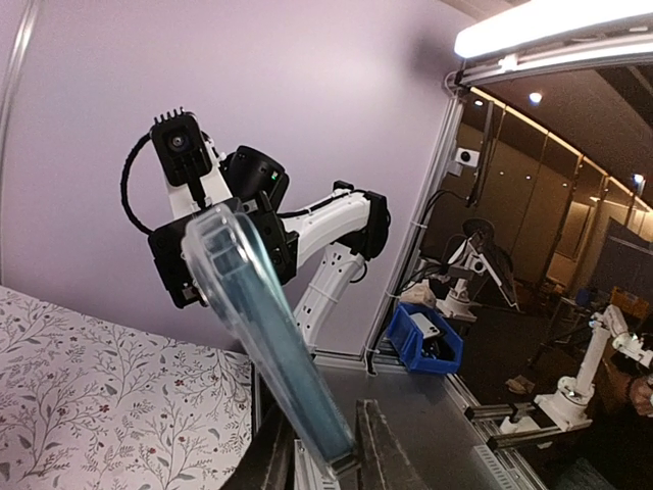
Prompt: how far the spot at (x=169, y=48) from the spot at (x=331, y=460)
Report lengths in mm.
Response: 761

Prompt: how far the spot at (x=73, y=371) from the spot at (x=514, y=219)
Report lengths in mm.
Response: 4264

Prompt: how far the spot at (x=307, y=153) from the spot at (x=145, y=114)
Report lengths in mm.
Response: 356

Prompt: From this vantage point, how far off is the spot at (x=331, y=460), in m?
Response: 0.072

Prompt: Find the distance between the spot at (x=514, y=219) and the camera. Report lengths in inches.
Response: 146.6

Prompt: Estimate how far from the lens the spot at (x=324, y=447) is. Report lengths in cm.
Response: 7.2

